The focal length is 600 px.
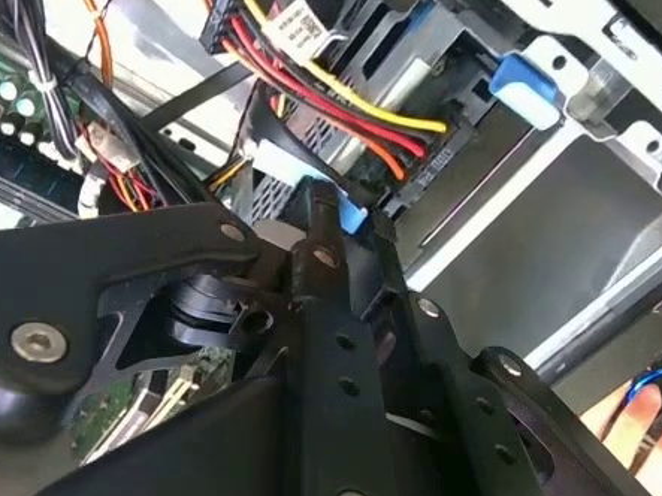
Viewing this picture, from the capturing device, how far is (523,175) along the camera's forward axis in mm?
158

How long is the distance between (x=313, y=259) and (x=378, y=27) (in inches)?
3.98

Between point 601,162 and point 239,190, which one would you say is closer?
point 601,162

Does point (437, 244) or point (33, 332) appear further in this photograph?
point (437, 244)

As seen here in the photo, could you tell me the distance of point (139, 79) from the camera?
0.936 feet

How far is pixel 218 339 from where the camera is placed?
0.111 m

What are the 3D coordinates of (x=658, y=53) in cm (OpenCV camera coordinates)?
(6.7, -4.0, 12.6)

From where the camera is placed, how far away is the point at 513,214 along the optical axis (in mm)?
249

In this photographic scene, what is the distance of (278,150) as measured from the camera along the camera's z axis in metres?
0.162

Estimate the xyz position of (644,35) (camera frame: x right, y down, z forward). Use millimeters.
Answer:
(64, -44, 125)

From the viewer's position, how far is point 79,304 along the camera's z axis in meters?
0.076

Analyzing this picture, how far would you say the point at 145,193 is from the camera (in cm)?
25.2

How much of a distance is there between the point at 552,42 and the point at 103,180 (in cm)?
17.0

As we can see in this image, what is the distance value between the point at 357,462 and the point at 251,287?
49 mm

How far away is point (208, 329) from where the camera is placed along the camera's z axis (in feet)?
0.360

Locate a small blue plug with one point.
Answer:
[348,214]

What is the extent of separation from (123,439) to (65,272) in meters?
0.254

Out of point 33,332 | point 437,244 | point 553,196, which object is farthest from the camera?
point 553,196
